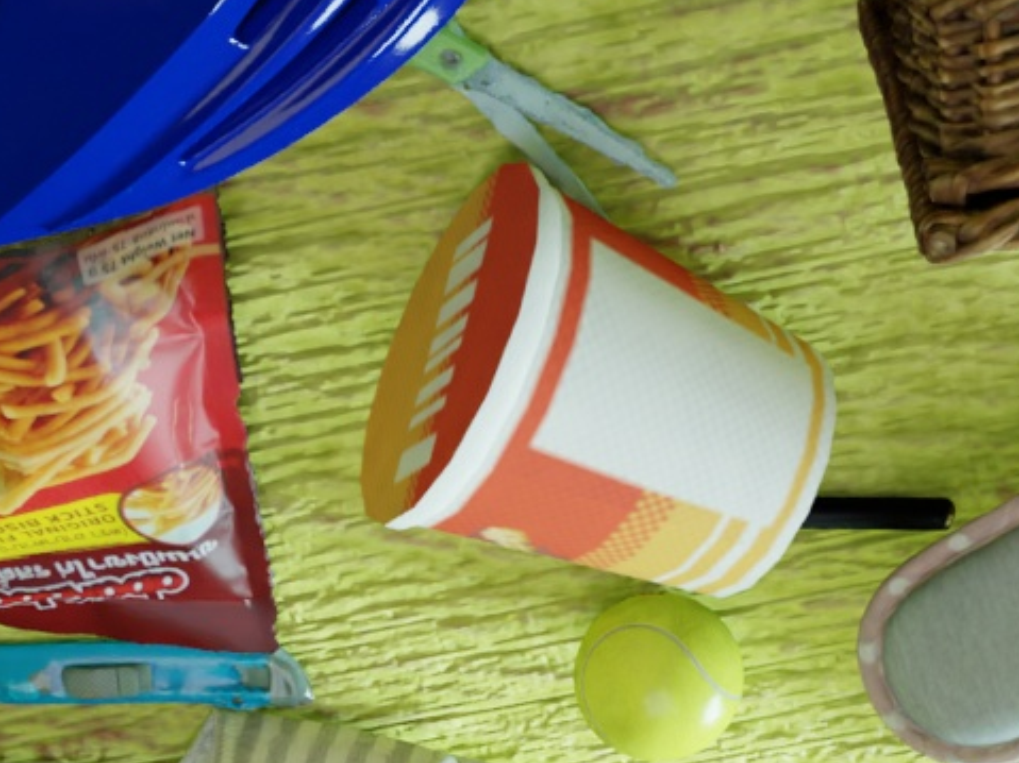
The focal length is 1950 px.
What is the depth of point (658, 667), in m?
0.717
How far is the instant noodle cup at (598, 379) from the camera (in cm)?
65.3
